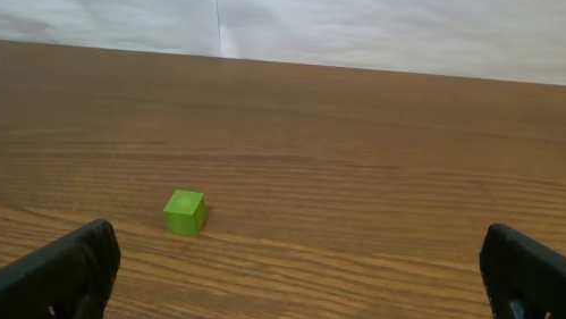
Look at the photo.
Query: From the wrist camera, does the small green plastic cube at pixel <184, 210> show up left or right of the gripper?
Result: left
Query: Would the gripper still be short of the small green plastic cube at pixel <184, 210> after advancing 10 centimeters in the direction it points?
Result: yes
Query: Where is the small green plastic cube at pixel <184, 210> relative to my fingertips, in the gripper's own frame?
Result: left 9.6 centimeters; down 13.0 centimeters; forward 16.1 centimeters
